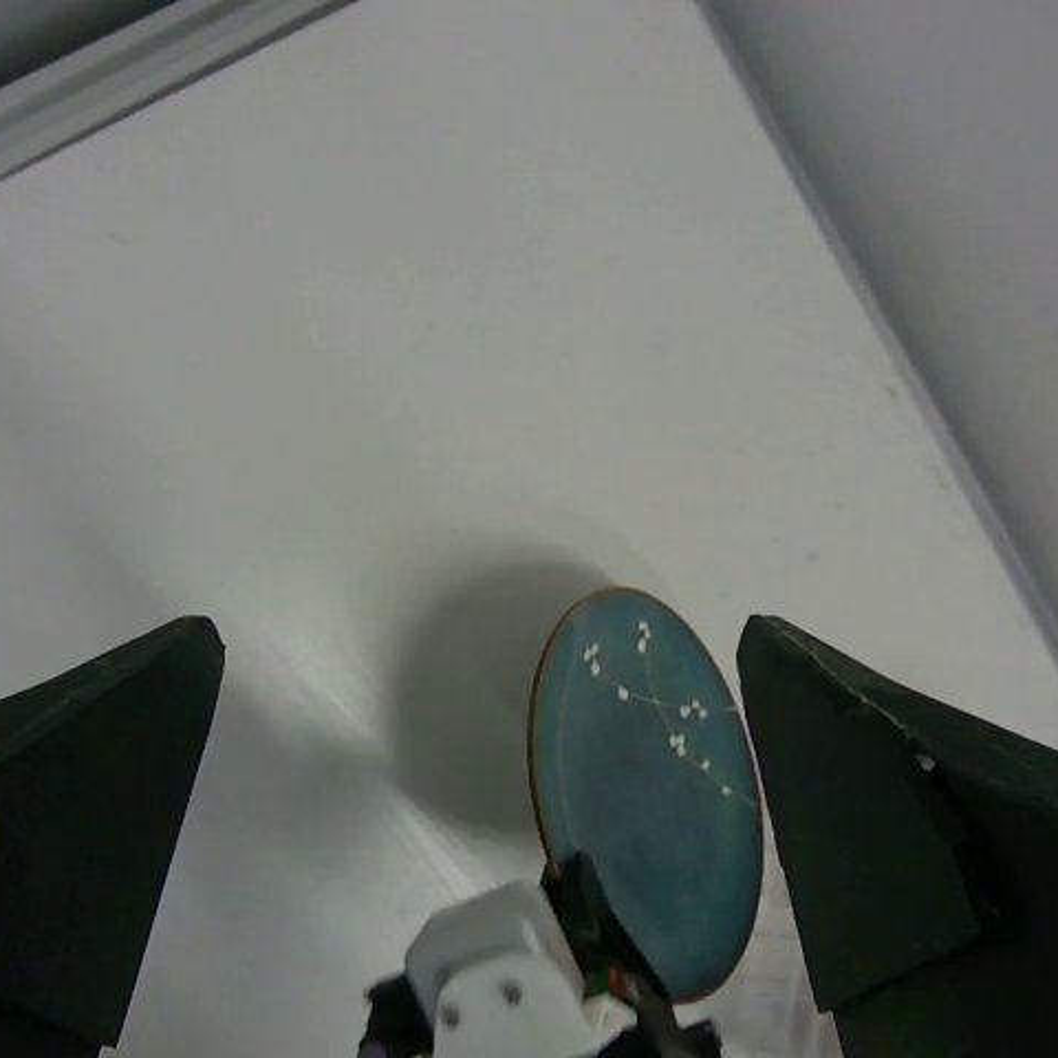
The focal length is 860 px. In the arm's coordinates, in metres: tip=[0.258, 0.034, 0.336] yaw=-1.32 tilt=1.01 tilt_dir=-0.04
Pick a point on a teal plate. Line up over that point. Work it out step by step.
Teal plate: at (638, 748)
Spot straight below the gripper: (235, 608)
Gap right in the picture: about 0.208 m
Gap up in the picture: about -0.079 m
Picture right, in the arm's axes = (cos(yaw), sin(yaw)) = (cos(-1.32), sin(-1.32)) = (0.248, -0.969)
Picture up, in the arm's axes = (-sin(yaw), cos(yaw)) = (0.969, 0.248)
Move = gap right * picture right + gap up * picture up = 0.208 * (0.248, -0.969) + (-0.079) * (0.969, 0.248) = (-0.025, -0.221) m
Target = tip + move = (0.258, 0.034) + (-0.025, -0.221) = (0.233, -0.187) m
Length of the move = sqrt((-0.025)^2 + (-0.221)^2) = 0.222 m
Lined up already (within 0.02 m)? 0.222 >= 0.02, so no
